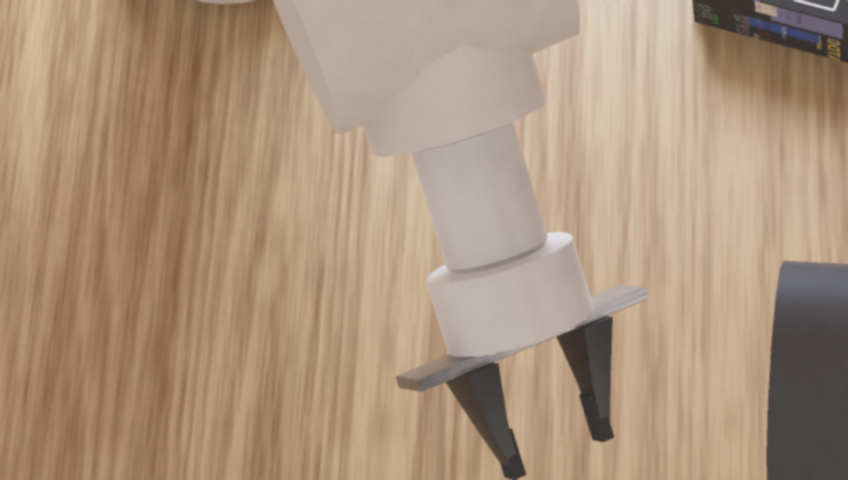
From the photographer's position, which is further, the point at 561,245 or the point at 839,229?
the point at 839,229

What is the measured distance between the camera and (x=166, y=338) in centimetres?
165.9

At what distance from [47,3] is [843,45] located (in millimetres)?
471

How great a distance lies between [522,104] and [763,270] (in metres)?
0.374

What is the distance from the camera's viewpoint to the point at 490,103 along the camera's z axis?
1285 millimetres

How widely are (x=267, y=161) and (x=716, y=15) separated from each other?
267 mm

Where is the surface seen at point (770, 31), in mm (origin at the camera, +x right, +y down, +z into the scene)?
(195, -117, 1695)

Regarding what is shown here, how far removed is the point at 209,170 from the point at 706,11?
296 mm

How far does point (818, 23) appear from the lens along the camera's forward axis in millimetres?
1668

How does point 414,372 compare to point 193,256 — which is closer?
point 414,372

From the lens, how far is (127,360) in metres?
1.655

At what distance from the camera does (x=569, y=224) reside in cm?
166.2

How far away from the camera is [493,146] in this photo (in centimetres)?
130.4

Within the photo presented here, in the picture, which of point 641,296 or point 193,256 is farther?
point 193,256

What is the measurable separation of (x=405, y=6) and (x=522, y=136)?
1.446 ft

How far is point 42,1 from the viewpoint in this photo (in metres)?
1.787

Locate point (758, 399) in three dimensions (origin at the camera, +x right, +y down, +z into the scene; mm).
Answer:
(177, 84, 1593)

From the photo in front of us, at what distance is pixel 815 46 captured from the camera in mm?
1689

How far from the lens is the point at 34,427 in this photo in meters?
1.642

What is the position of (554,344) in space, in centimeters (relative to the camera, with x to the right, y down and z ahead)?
(7.0, 5.6, 162.6)

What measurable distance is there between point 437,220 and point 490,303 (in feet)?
0.149
